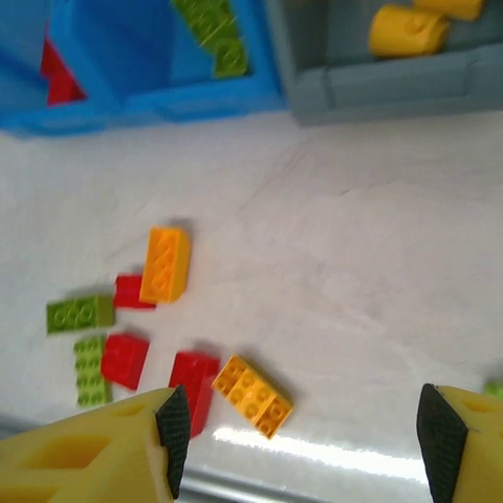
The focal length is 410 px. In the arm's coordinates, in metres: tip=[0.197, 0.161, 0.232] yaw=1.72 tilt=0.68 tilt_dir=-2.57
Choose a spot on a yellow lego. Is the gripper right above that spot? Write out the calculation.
Yellow lego: pixel (169, 250)
Spot straight below the gripper: (398, 345)
Gap right in the image ≈ -0.187 m
Gap up in the image ≈ 0.079 m
Image right, in the arm's axes = (cos(yaw), sin(yaw)) = (cos(1.72), sin(1.72)) = (-0.149, 0.989)
Image up, in the arm's axes = (-sin(yaw), cos(yaw)) = (-0.989, -0.149)
Move = gap right × image right + gap up × image up = -0.187 × (-0.149, 0.989) + 0.079 × (-0.989, -0.149) = (-0.050, -0.197) m
Goal = tip + move = (0.197, 0.161) + (-0.050, -0.197) = (0.147, -0.036) m
Distance to move = √((-0.050)² + (-0.197)²) = 0.203 m
Lined up (within 0.02 m)? 0.203 ≥ 0.02, so no
